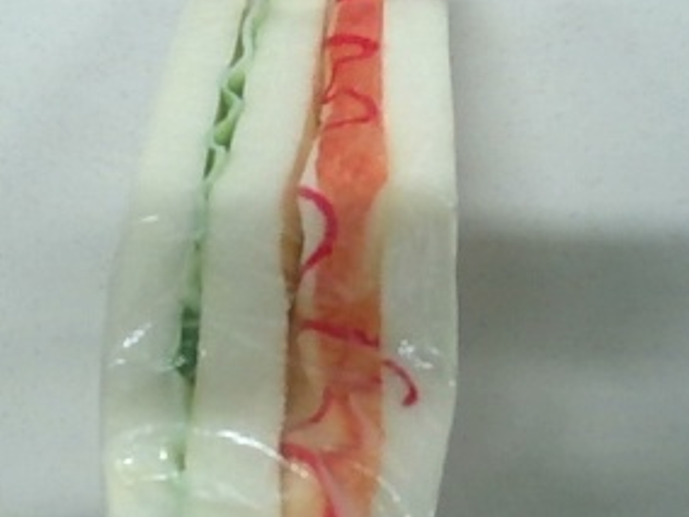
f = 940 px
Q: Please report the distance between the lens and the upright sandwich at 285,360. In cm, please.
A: 13.5 cm
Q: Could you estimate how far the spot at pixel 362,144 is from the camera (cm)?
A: 15.4 cm
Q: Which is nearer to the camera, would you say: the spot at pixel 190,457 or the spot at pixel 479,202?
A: the spot at pixel 190,457
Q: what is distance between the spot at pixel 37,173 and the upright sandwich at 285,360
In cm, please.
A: 10.5 cm
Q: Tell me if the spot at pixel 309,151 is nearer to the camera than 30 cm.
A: yes
